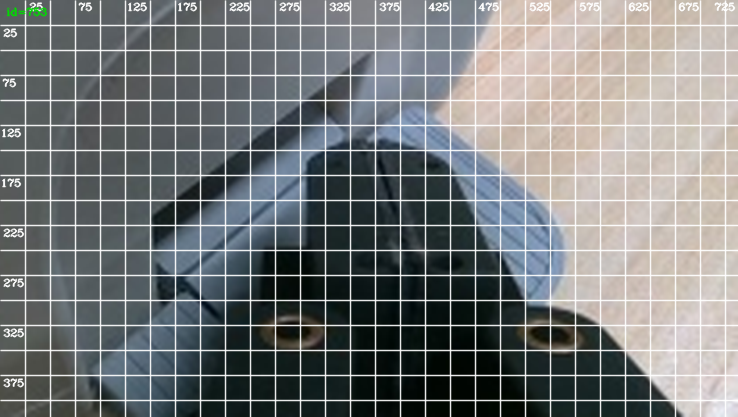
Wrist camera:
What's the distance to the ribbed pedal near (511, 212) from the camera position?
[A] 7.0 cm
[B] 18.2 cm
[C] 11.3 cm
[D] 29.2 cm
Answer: [C]
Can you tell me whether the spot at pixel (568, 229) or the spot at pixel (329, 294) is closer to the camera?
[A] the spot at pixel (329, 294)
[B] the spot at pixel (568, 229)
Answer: [A]
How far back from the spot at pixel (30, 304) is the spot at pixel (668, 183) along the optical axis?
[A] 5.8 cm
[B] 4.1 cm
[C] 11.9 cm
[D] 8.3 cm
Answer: [D]
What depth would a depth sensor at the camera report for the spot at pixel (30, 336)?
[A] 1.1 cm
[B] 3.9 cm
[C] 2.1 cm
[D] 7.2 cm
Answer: [D]
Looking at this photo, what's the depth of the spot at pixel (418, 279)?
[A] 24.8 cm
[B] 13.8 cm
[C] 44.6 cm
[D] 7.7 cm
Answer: [D]
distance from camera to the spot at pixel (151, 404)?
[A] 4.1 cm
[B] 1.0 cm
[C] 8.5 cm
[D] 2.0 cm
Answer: [C]
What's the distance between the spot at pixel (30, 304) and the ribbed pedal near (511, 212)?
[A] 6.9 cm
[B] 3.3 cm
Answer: [A]
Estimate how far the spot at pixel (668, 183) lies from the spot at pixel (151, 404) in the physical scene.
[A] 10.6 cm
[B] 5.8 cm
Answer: [A]
